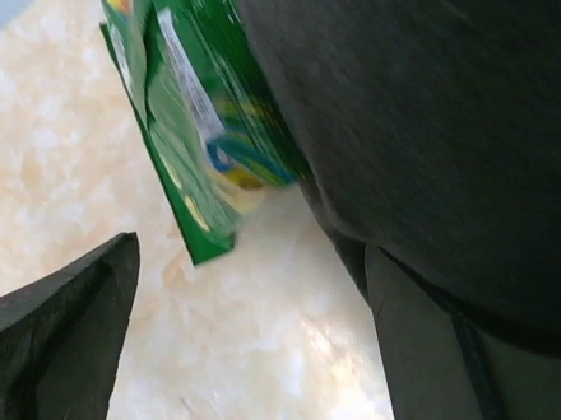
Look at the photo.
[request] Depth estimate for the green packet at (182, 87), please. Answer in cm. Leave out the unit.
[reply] 13
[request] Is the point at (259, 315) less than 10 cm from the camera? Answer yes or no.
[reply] no
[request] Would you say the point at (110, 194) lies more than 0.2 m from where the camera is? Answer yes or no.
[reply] yes
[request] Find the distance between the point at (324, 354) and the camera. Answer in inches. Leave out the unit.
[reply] 10
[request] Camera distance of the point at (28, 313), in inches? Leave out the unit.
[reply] 3
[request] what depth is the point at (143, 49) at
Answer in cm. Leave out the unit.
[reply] 15
